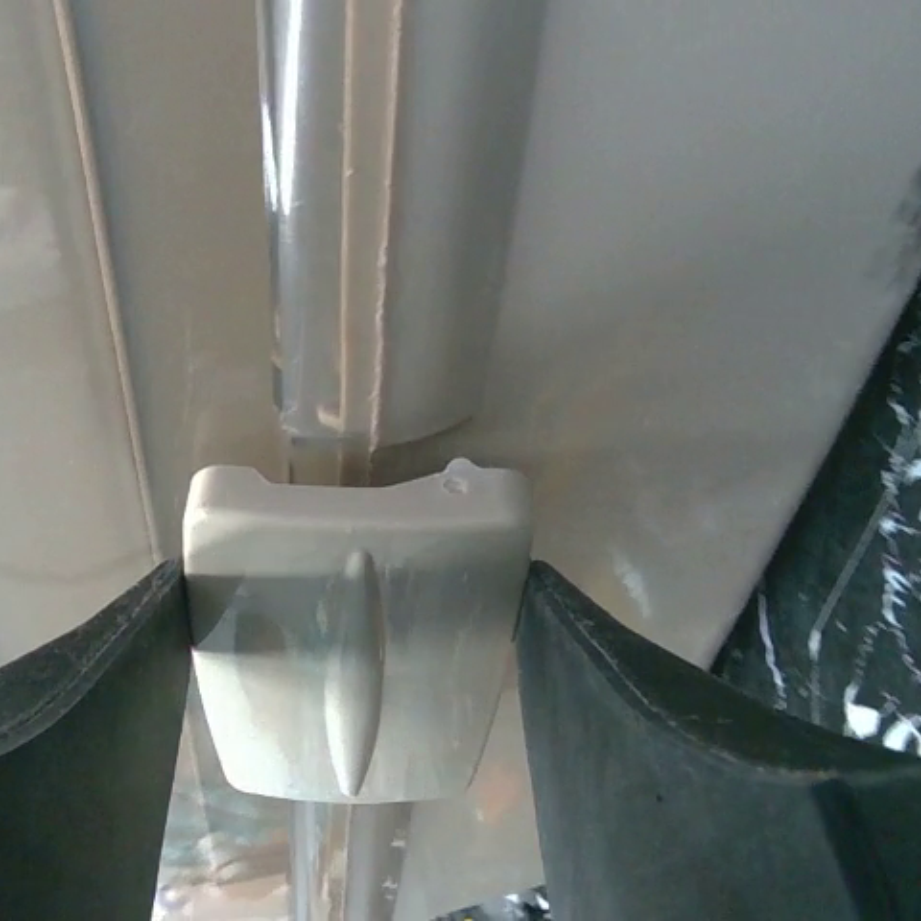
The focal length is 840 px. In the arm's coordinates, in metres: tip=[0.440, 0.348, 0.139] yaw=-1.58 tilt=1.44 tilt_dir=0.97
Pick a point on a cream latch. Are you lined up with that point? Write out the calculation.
Cream latch: pixel (357, 655)
Where the gripper would land, going straight down: (898, 527)
Error right in the picture ≈ 0.016 m (as if seen from straight overhead; perspective puts the point's pixel left of the landing spot)
Error up in the picture ≈ -0.009 m
Picture right, in the arm's axes = (cos(yaw), sin(yaw)) = (cos(-1.58), sin(-1.58)) = (-0.009, -1.000)
Picture up, in the arm's axes = (-sin(yaw), cos(yaw)) = (1.000, -0.009)
Move = error right × picture right + error up × picture up = 0.016 × (-0.009, -1.000) + (-0.009) × (1.000, -0.009) = (-0.009, -0.016) m
Target = tip + move = (0.440, 0.348) + (-0.009, -0.016) = (0.431, 0.332) m
Length of the move = √((-0.009)² + (-0.016)²) = 0.018 m
Lined up (within 0.02 m)? 0.018 < 0.02, so yes
